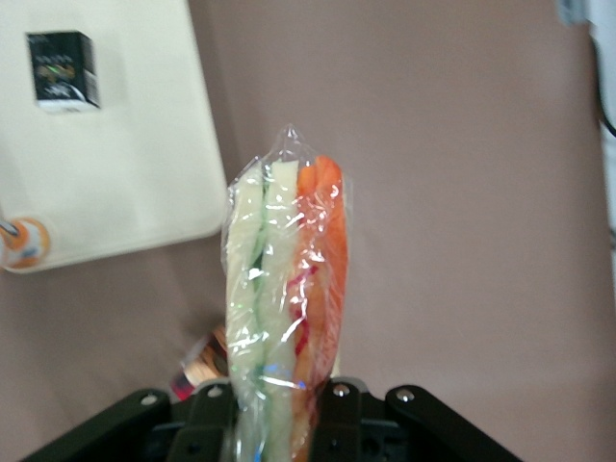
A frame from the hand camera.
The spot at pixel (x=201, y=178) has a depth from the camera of 41 centimetres.
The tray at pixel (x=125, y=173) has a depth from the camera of 41 centimetres.
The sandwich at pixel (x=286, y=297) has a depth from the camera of 12 centimetres.
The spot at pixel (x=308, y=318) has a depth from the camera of 12 centimetres.
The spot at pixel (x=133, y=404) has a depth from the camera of 10 centimetres.
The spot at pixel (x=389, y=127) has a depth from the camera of 42 centimetres.
